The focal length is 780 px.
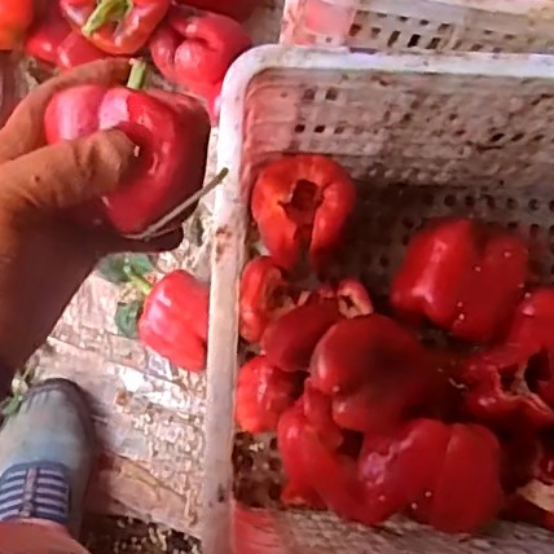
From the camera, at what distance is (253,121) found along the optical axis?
608 mm

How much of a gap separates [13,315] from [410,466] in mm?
410

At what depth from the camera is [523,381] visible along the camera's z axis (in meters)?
0.720

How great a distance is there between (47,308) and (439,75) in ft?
1.049

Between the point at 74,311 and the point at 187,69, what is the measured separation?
0.862ft

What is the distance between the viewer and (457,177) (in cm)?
76.9

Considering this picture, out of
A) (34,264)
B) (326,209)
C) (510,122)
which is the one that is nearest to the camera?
(34,264)

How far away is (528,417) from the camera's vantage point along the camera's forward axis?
701mm

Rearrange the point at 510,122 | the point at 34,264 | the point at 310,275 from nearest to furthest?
the point at 34,264 → the point at 510,122 → the point at 310,275

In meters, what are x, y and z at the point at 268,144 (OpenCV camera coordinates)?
(-0.008, -0.119, 0.689)

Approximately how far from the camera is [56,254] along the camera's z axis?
34.2cm

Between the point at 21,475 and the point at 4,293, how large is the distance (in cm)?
42.6

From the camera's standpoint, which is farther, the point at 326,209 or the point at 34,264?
the point at 326,209

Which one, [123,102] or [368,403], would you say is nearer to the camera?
[123,102]

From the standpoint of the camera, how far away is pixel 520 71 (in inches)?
20.92

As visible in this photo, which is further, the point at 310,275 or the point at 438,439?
the point at 310,275

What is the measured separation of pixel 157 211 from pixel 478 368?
1.430ft

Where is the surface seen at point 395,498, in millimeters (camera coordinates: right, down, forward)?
(93, 175, 653)

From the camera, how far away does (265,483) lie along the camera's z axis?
2.448 feet

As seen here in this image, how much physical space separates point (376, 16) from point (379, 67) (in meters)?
0.099

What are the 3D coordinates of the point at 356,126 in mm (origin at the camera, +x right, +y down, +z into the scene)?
(65, -124, 637)

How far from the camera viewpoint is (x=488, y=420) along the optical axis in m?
0.691

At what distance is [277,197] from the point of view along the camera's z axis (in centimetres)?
69.4
